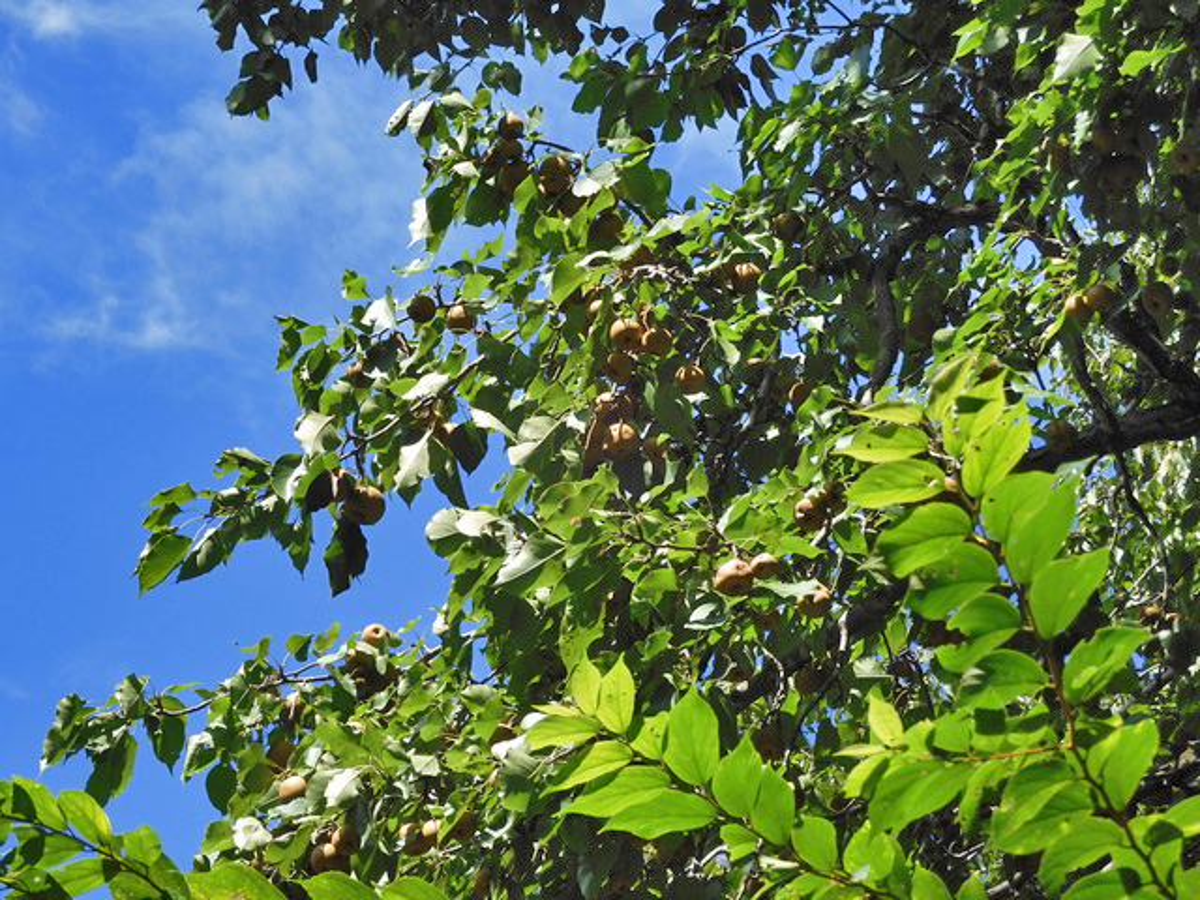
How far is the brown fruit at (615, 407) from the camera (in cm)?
670.0
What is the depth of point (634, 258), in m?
5.93
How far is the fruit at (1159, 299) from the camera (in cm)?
670.0
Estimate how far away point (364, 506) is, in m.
5.77
